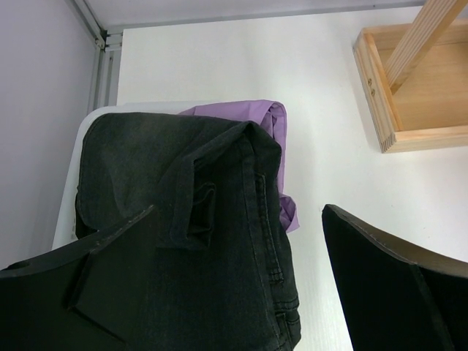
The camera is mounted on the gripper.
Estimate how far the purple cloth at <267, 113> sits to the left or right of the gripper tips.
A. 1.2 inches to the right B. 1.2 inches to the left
A. 1.2 inches to the right

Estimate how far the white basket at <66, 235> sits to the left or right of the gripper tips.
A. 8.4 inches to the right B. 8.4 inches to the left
B. 8.4 inches to the left

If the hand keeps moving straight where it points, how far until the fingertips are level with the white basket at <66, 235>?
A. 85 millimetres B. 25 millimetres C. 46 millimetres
A. 85 millimetres

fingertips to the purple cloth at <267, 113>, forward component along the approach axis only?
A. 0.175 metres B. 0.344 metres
A. 0.175 metres

